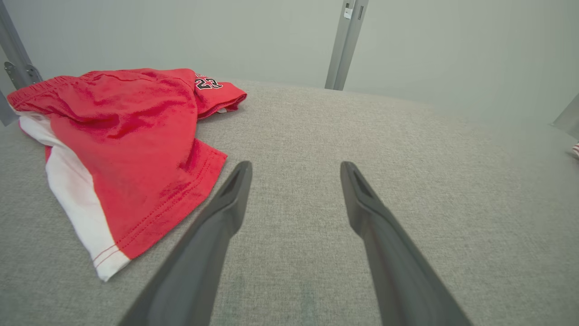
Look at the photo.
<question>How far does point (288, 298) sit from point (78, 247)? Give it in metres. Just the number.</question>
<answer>0.156</answer>
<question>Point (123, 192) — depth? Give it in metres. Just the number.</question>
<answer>0.171</answer>
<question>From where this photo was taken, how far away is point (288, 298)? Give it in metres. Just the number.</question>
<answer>0.148</answer>
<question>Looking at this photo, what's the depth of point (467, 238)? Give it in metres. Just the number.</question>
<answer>0.194</answer>
